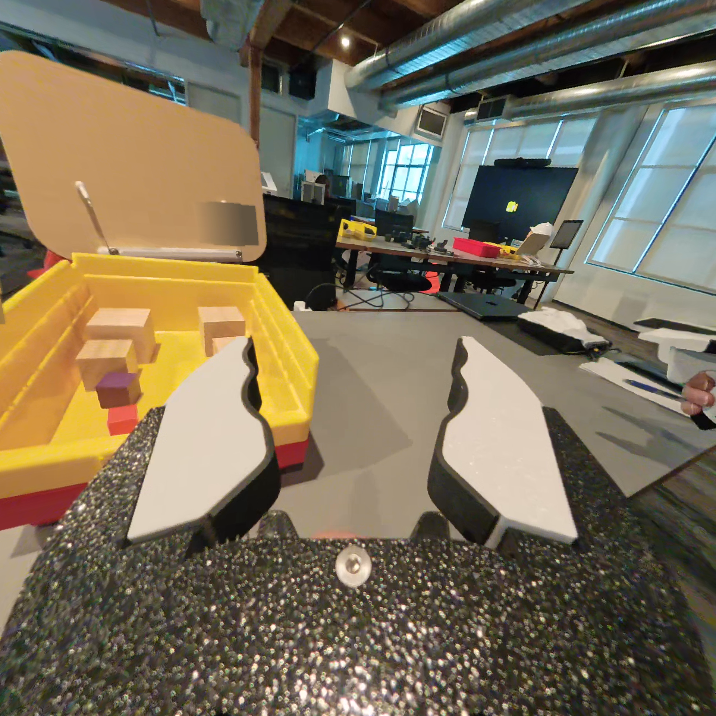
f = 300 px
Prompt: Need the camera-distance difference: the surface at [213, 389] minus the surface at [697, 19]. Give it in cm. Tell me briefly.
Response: Approximately -226.8 centimetres.

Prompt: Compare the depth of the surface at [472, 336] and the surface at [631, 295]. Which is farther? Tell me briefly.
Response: The surface at [631, 295], by depth.

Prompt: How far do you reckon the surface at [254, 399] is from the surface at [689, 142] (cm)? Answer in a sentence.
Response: It's about 640.2 centimetres.

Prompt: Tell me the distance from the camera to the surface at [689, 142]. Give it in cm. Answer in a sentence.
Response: I'd estimate 389.2 centimetres.

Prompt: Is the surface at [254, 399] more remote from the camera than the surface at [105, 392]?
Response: Nope

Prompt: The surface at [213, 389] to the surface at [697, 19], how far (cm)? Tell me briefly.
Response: Looks like 442.8 centimetres.

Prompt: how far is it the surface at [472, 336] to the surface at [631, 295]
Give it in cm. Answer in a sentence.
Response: That's roughly 533.1 centimetres.

